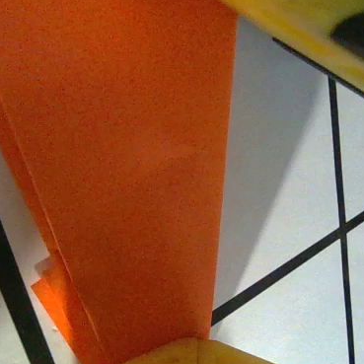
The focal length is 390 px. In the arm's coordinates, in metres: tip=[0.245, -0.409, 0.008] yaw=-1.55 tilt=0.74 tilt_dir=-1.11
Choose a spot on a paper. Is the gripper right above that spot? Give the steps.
Paper: at (129, 156)
Spot straight below the gripper: (187, 356)
Gap right in the picture ≈ -0.017 m
Gap up in the picture ≈ 0.048 m
Picture right, in the arm's axes = (cos(yaw), sin(yaw)) = (cos(-1.55), sin(-1.55)) = (0.021, -1.000)
Picture up, in the arm's axes = (-sin(yaw), cos(yaw)) = (1.000, 0.021)
Move = gap right × picture right + gap up × picture up = -0.017 × (0.021, -1.000) + 0.048 × (1.000, 0.021) = (0.048, 0.018) m
Goal = tip + move = (0.245, -0.409) + (0.048, 0.018) = (0.293, -0.391) m
Length of the move = √(0.048² + 0.018²) = 0.051 m
Lined up (within 0.02 m)? 0.051 ≥ 0.02, so no
